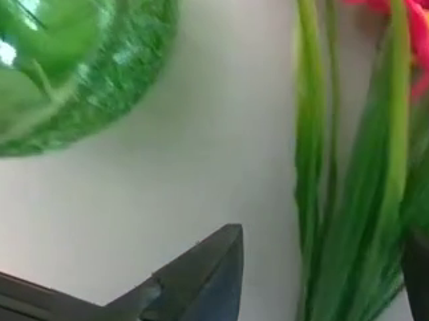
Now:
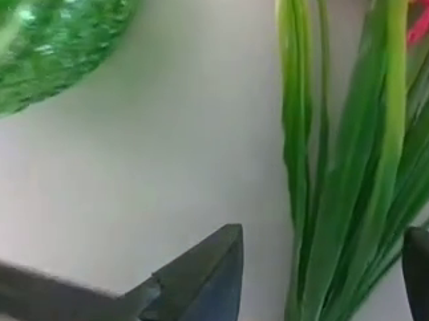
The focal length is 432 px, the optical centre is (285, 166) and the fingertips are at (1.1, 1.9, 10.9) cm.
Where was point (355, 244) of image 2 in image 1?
[359, 275]
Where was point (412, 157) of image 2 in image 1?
[415, 196]
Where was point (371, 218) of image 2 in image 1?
[375, 250]
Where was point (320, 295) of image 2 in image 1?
[325, 320]
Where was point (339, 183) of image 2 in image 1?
[346, 219]
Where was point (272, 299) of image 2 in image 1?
out of view
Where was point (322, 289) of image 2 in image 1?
[327, 315]
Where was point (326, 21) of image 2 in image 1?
[337, 71]
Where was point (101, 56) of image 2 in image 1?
[135, 101]
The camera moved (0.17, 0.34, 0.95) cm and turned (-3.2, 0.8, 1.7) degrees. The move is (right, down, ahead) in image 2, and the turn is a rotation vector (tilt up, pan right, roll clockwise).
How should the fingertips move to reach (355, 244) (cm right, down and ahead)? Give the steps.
Match in image 1: (359, 275)
Lens distortion: small
Corrected for the turn = (359, 275) rotated by (3.2, -0.8, -1.7) degrees = (355, 247)
Disparity in y = 247 - 244 = 3 px, too small to triangulate
Estimated depth ≈ 12.0 cm
Right of the camera = (x - centre x) × depth / focal length = (355 - 285) × 12.0 / 432 = 1.9 cm
Down from the camera = (y - centre y) × depth / focal length = (244 - 166) × 12.0 / 432 = 2.2 cm
Offset = (right, down, depth) - fingertips = (1.9, 2.2, 12.0) - (1.1, 1.9, 10.9) = (0.8, 0.3, 1.1) cm
Between the fingers? maybe
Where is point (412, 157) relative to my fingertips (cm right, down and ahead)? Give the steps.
Match in image 1: (415, 196)
Lens distortion: small, but the point shifts too little to triangulate reliably
Estimated depth ≈ 11.0 cm
Right of the camera = (x - centre x) × depth / focal length = (412 - 285) × 11.0 / 432 = 3.2 cm
Down from the camera = (y - centre y) × depth / focal length = (157 - 166) × 11.0 / 432 = -0.2 cm
Offset = (right, down, depth) - fingertips = (3.2, -0.2, 11.0) - (1.1, 1.9, 10.9) = (2.1, -2.1, 0.1) cm
Between the fingers? no
